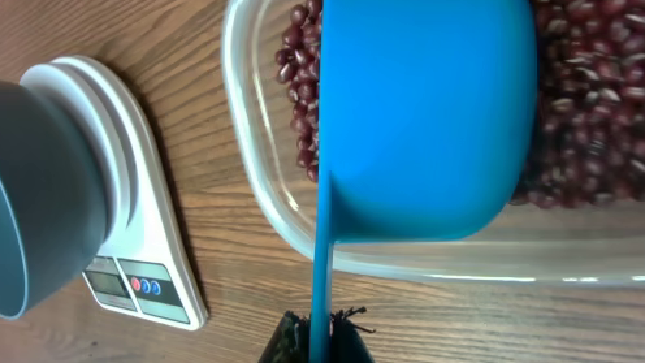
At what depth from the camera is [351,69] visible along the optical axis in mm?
94

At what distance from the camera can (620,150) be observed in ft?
0.39

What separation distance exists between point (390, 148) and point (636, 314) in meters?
0.15

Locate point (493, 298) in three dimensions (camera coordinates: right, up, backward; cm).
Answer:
(8.2, -5.6, -20.1)

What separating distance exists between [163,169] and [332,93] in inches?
9.97

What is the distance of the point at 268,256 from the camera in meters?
0.28

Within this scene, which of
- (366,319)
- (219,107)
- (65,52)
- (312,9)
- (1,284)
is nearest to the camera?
(312,9)

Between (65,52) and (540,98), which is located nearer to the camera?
(540,98)

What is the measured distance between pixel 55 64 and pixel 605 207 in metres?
0.34

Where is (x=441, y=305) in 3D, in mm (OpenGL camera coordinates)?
(62, -64, -217)

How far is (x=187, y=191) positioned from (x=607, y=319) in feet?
0.86

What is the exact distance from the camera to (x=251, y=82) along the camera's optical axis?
6.27 inches

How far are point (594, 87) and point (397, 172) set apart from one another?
71mm

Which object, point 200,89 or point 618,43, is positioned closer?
point 618,43

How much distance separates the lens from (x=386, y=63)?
0.311 ft

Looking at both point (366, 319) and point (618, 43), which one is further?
point (366, 319)

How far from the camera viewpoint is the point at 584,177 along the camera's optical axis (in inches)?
5.04

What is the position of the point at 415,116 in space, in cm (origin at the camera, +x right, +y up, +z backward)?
(2.1, 1.5, -9.5)

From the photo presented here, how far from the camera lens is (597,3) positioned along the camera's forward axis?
11.6cm

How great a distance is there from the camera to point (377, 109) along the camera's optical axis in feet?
0.31

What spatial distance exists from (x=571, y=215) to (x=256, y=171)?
11.1cm

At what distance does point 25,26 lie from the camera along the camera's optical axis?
0.37m

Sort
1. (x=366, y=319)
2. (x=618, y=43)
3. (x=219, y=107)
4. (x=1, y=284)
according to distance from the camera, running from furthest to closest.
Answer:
(x=1, y=284) → (x=219, y=107) → (x=366, y=319) → (x=618, y=43)
